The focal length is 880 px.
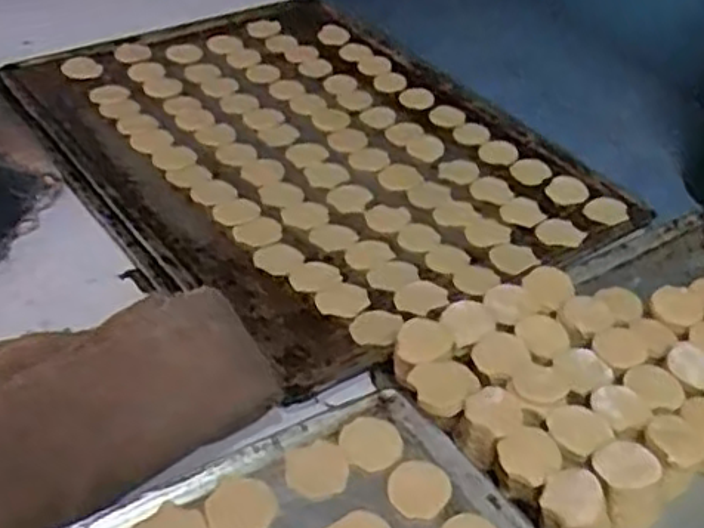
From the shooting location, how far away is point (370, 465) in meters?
0.435

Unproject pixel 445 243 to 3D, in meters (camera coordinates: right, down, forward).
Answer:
(0.066, -0.015, 0.617)

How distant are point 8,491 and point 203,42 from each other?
1.690ft

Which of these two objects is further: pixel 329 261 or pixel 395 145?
pixel 395 145

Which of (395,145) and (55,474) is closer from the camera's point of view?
(55,474)

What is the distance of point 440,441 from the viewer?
448mm

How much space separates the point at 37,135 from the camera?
2.175 feet

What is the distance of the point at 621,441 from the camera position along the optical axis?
452 millimetres

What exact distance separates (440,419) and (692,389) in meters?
0.146

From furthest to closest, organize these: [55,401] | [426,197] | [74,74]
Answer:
1. [74,74]
2. [426,197]
3. [55,401]

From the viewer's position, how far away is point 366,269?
0.595m

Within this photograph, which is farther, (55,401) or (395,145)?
(395,145)

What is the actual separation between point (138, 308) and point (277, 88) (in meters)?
0.339

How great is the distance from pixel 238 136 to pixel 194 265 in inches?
6.52

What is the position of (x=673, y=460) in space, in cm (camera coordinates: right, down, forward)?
(16.5, 10.1, 44.3)

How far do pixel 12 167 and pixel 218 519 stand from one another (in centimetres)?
33.5

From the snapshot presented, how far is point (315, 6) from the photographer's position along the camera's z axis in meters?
0.909

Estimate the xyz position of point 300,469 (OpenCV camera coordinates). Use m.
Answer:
(-0.025, 0.101, 0.430)

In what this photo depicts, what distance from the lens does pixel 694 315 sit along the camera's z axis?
0.535 m

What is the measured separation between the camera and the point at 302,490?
42.2 centimetres

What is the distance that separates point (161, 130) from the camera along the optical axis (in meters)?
0.705

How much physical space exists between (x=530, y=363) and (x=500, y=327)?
33mm

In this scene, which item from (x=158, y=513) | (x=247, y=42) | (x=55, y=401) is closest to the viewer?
(x=158, y=513)
